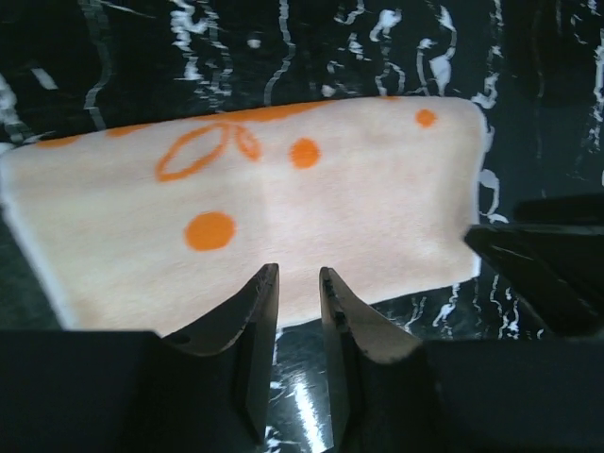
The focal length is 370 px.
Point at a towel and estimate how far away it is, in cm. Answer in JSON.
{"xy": [142, 224], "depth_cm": 19.3}
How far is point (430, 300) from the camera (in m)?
0.28
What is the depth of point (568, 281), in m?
0.18
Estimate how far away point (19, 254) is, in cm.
18.5
